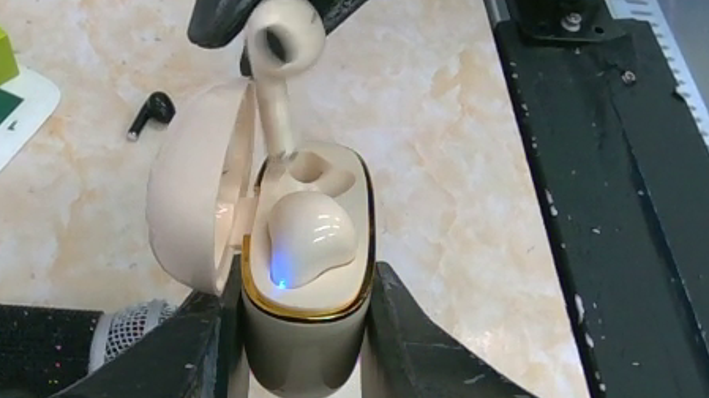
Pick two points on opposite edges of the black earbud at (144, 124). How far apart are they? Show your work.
Actual span ≈ 3.3 cm
Edges: (129, 140), (170, 98)
Span in the image = √((170 − 129)² + (140 − 98)²) = 59 px
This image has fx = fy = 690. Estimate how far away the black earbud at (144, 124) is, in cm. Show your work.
Distance = focal length × actual span ÷ span in the image = 690 × 3.3 ÷ 59 = 38.6 cm
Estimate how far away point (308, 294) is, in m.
0.109
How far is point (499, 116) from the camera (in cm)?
42.3
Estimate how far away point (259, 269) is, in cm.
11.1
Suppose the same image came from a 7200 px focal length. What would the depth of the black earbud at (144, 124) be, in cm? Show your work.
Distance = focal length × actual span ÷ span in the image = 7200 × 3.3 ÷ 59 = 402.7 cm
